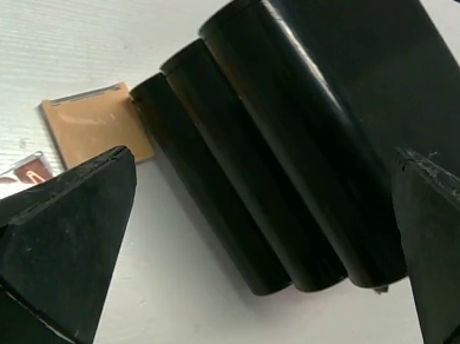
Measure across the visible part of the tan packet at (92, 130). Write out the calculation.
Physical size ~ 6.6 cm
Edges: (53, 140), (139, 120)
Size in the image = sqrt((139 - 53)**2 + (140 - 120)**2) = 88 px
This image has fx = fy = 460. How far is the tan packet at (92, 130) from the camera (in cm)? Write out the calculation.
Depth = focal length * physical size / size in the image = 460 * 6.6 / 88 = 34.5 cm
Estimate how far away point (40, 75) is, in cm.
35.2
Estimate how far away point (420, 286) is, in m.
0.117
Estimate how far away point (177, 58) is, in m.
0.306
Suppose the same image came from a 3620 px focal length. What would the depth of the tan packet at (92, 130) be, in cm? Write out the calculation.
Depth = focal length * physical size / size in the image = 3620 * 6.6 / 88 = 271.5 cm
